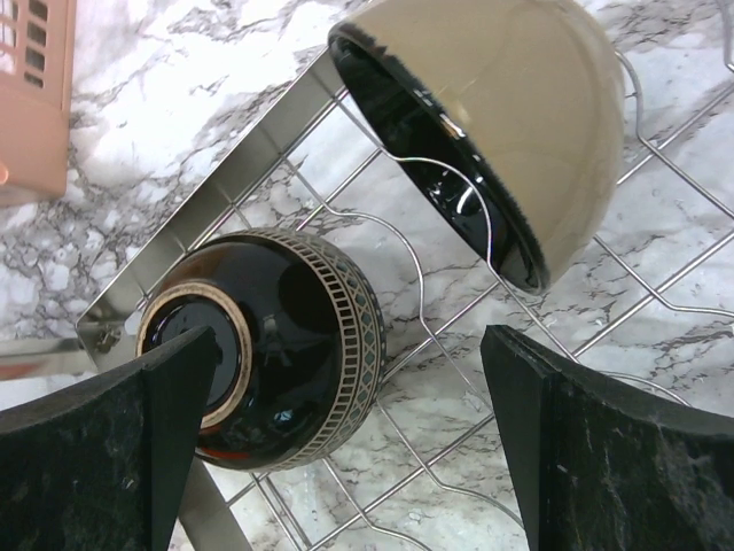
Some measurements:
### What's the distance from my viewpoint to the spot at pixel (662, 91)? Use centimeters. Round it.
I'd say 21 centimeters.

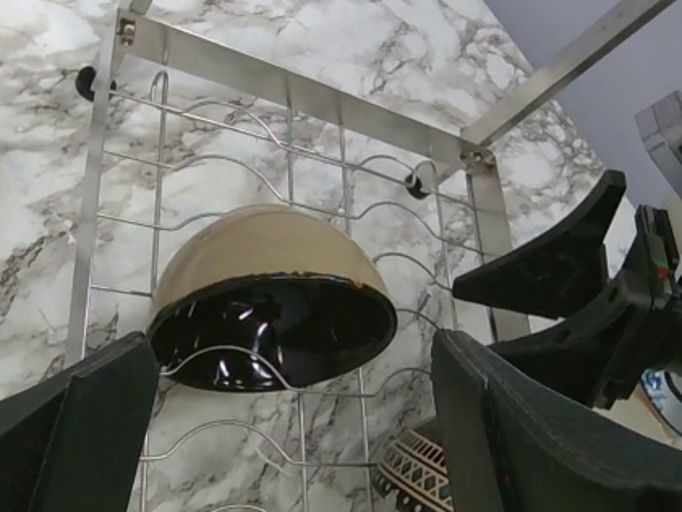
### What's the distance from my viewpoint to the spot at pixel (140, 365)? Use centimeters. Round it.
I'd say 13 centimeters.

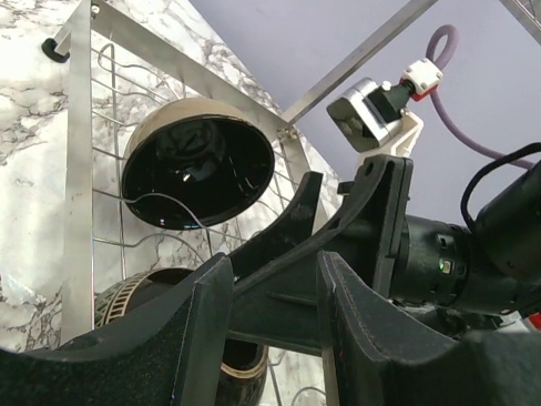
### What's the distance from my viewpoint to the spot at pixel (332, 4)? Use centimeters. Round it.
I'd say 73 centimeters.

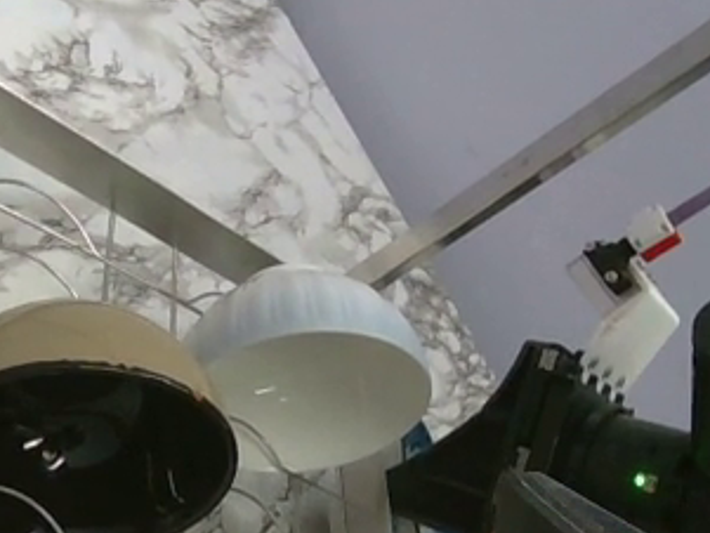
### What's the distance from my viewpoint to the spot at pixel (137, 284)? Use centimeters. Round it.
I'd say 52 centimeters.

